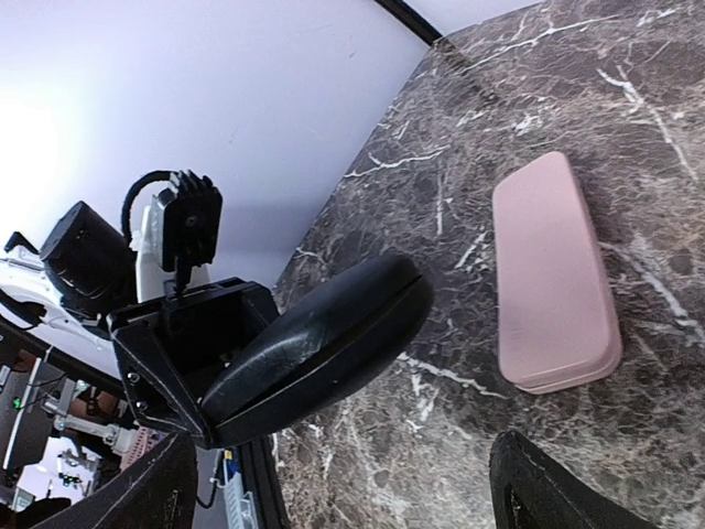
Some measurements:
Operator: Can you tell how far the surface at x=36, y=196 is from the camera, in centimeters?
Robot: 55.5
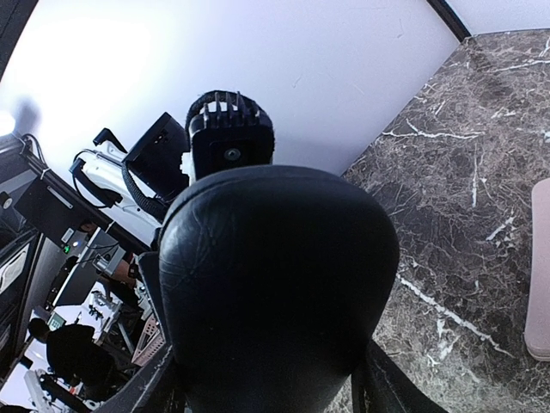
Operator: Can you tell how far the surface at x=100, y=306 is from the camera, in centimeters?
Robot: 277.6
